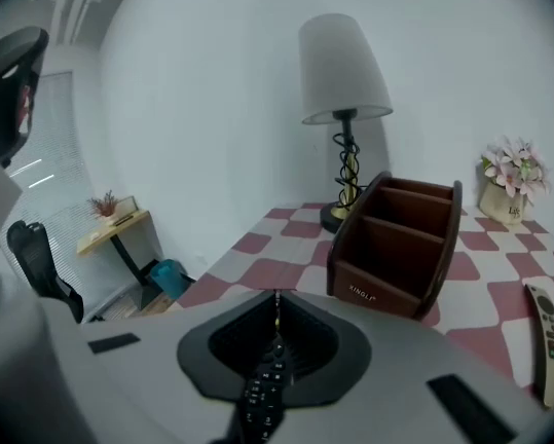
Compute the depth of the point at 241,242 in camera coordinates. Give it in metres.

0.32 metres

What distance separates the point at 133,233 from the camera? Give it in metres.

1.19 metres

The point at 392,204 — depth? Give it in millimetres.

163 millimetres

